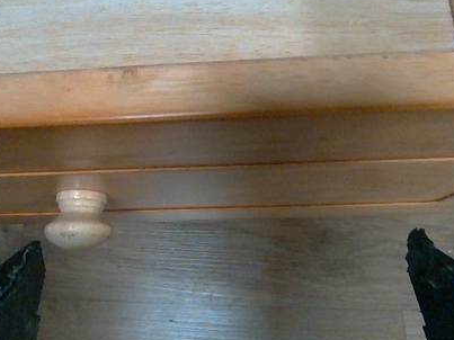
Prompt: Am I, at my fingertips, closer than 5 cm to the knob?
Response: nope

